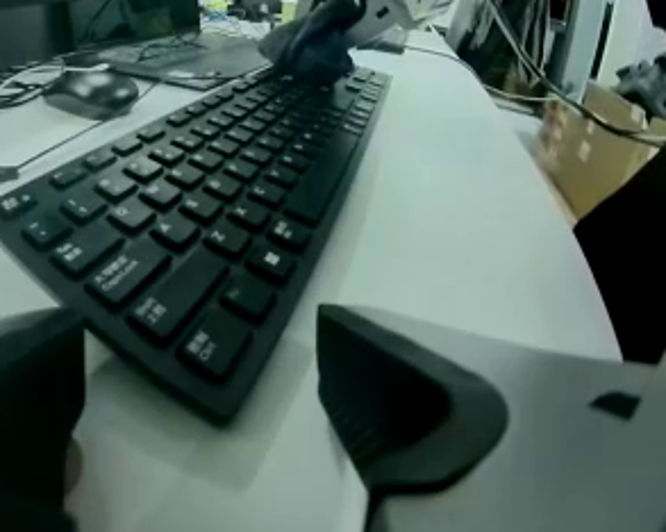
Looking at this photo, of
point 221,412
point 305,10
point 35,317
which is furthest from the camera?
point 305,10

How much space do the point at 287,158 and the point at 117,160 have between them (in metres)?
0.094

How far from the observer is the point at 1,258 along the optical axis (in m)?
0.108

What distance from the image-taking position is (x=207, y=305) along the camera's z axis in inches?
4.33

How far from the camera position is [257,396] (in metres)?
0.112

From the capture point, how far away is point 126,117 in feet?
0.749

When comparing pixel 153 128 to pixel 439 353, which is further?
pixel 153 128

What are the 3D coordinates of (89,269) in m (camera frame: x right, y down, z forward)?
(-0.079, 0.006, 0.098)

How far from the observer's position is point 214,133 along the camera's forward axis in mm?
181

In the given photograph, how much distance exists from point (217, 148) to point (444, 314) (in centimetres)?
13.6

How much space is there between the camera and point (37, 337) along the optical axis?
5.8cm

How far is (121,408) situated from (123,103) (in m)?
0.244

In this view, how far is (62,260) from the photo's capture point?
93 millimetres

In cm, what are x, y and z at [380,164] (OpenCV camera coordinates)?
(3.5, -6.8, 24.3)

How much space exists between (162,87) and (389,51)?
1.669ft

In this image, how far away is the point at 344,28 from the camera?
0.277 m

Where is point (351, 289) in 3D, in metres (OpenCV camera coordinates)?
(0.008, 0.010, 0.154)

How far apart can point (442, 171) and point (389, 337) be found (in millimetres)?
205

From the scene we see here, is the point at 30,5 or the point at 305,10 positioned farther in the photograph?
the point at 305,10

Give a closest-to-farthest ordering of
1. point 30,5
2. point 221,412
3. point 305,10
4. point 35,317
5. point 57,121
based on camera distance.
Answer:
1. point 35,317
2. point 221,412
3. point 30,5
4. point 57,121
5. point 305,10

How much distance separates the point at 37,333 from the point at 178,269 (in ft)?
0.183

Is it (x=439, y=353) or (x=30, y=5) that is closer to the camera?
(x=439, y=353)

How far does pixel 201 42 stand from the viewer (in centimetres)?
45.4
